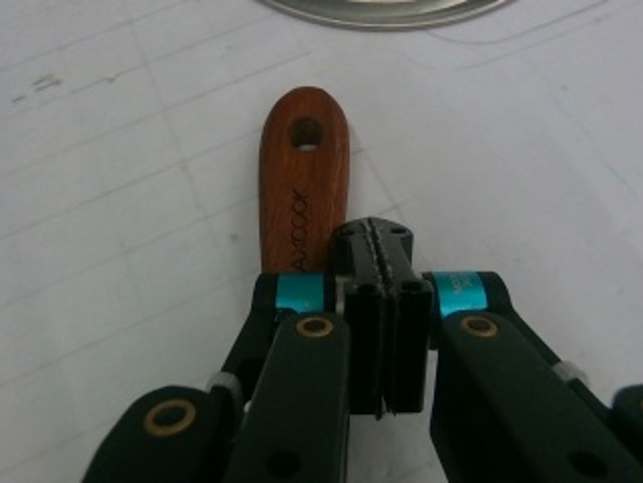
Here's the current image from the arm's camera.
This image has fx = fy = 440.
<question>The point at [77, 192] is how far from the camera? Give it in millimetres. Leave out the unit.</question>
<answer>120</answer>
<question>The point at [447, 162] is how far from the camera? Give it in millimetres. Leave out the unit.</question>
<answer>118</answer>
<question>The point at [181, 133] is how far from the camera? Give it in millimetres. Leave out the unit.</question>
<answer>125</answer>
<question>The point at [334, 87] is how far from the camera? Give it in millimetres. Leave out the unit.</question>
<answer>128</answer>
